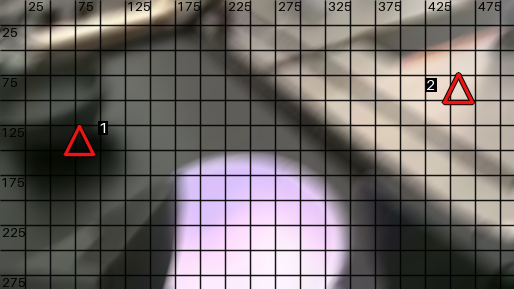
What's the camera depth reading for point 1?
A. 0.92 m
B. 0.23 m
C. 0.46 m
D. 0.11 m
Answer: C
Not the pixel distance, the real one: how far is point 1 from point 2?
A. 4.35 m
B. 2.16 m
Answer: B
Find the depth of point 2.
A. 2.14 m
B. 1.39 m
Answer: A
